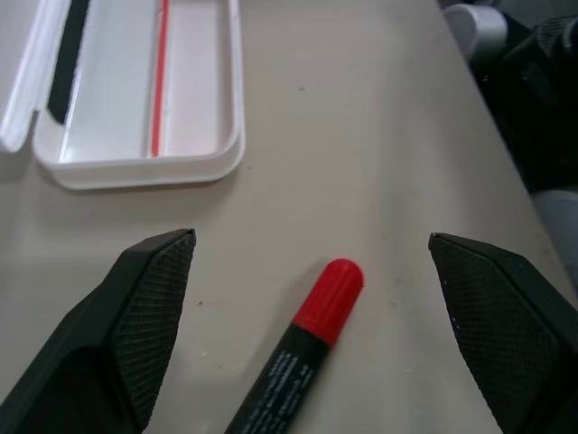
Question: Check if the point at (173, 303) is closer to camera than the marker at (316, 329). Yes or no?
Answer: Yes.

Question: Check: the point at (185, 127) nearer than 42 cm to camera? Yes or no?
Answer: Yes.

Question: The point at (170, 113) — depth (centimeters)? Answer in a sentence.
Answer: The z-distance from the camera to the point at (170, 113) is 17.4 cm.

